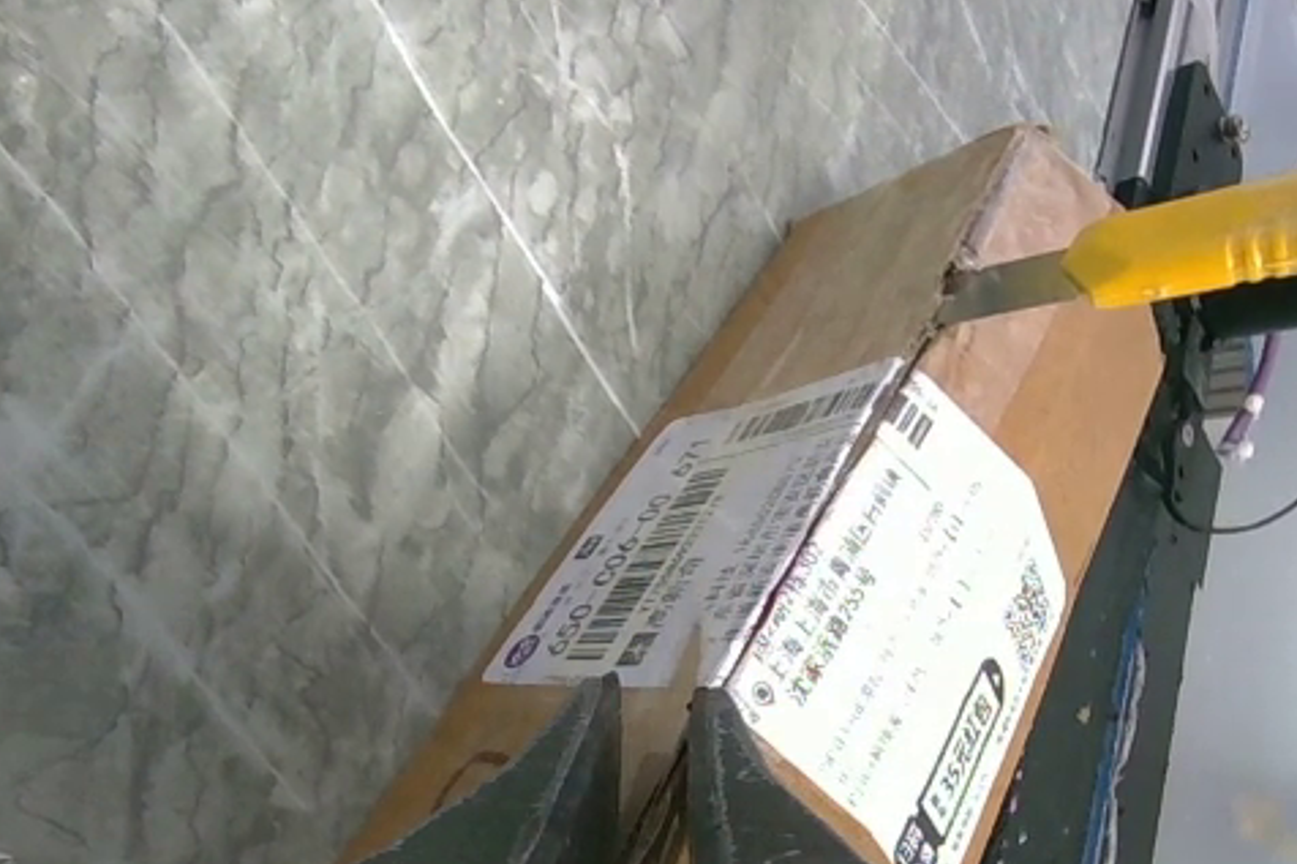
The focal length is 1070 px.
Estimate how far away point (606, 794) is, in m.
0.132
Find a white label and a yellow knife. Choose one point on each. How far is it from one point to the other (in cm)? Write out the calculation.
White label: at (889, 671), depth: about 17.3 cm
Yellow knife: at (1287, 224), depth: about 16.5 cm
Offset in the image plane: about 9.3 cm
Depth offset = 17.3 - 16.5 = 0.8 cm
Total distance = sqrt(offset in the image plane^2 + depth offset^2) = sqrt(9.3^2 + 0.8^2) = 9.3 cm
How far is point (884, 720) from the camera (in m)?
0.171
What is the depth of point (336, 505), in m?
0.188
